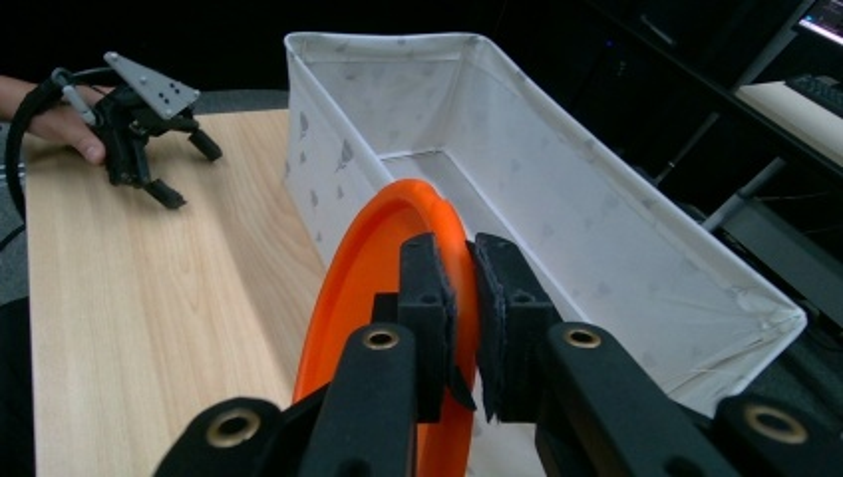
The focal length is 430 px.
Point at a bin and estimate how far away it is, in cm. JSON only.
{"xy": [615, 229], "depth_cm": 48.2}
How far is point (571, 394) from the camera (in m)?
0.062
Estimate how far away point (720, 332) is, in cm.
41.1
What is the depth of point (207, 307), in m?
0.427
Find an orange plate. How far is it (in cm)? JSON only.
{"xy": [350, 289], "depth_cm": 22.2}
